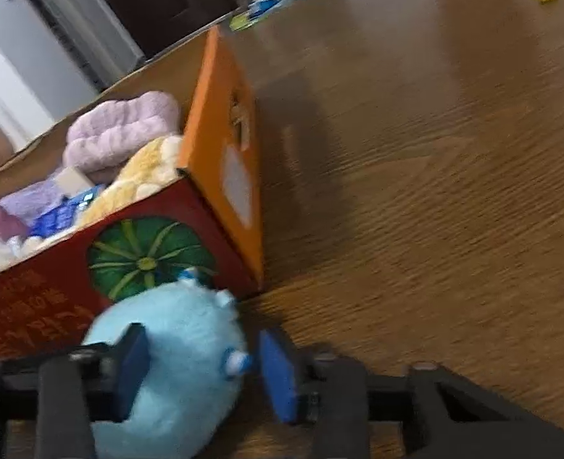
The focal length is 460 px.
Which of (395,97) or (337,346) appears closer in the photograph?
(337,346)

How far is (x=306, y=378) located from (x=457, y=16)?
13.13 inches

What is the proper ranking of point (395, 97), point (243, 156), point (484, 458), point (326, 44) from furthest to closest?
1. point (326, 44)
2. point (395, 97)
3. point (243, 156)
4. point (484, 458)

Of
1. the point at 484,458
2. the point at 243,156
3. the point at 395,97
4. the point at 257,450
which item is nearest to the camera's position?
the point at 484,458

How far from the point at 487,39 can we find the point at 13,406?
12.96 inches

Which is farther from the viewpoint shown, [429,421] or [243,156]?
[243,156]

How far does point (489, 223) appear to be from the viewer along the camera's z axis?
0.580ft

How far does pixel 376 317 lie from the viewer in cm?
17.2

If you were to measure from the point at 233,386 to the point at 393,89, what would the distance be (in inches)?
8.48

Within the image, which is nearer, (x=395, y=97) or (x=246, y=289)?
(x=246, y=289)

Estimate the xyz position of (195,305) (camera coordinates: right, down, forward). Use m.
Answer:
(-0.032, 0.029, 0.169)

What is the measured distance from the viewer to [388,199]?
0.708 feet

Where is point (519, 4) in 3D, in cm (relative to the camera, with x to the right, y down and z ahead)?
(19.4, -17.2, 29.5)

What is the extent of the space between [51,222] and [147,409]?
229 mm

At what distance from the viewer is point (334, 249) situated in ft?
0.683

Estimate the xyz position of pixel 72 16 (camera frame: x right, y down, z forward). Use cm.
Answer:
(-180.4, -192.7, 346.8)

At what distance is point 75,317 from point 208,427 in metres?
0.104

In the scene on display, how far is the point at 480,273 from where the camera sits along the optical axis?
16.2cm

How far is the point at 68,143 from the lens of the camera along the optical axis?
361 millimetres

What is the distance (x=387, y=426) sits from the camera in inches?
5.18

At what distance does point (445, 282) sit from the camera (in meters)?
0.168

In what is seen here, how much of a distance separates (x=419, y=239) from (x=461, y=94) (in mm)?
112

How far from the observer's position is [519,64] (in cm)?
24.2
